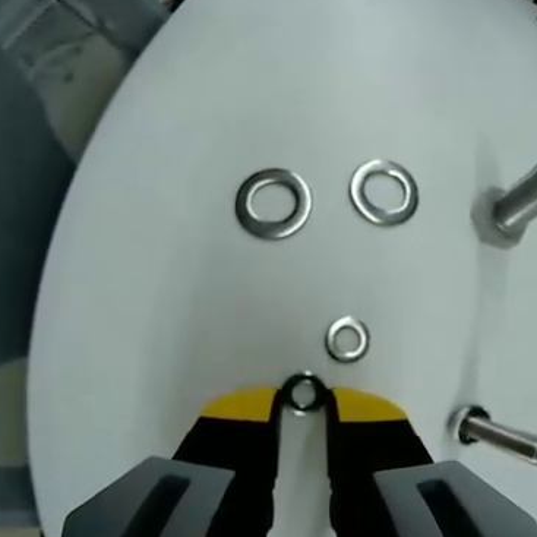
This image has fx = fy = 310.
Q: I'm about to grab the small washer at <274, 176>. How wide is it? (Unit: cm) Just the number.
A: 3.5
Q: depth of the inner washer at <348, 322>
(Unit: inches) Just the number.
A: 5.1
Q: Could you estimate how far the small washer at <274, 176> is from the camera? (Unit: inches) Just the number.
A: 5.9
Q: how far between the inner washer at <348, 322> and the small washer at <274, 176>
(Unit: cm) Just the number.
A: 7.8
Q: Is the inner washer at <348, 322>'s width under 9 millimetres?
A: no
